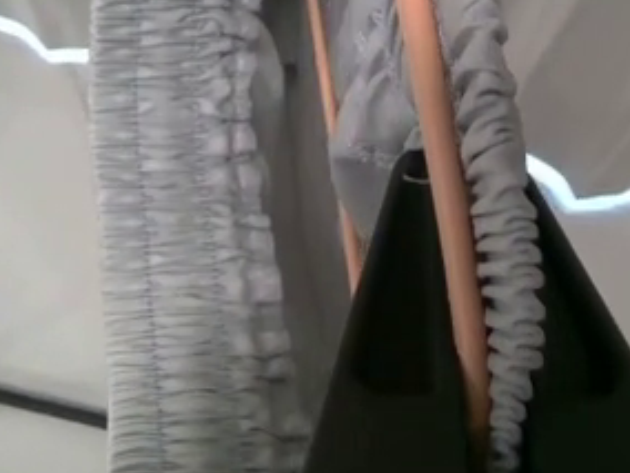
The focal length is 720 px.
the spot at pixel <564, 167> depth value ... 1213 millimetres.
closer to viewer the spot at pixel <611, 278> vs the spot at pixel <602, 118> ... The spot at pixel <602, 118>.
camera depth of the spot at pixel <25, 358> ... 1081 millimetres.
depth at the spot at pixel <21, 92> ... 1258 millimetres.
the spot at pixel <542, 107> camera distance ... 1070 millimetres.
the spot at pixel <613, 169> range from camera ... 1171 millimetres.
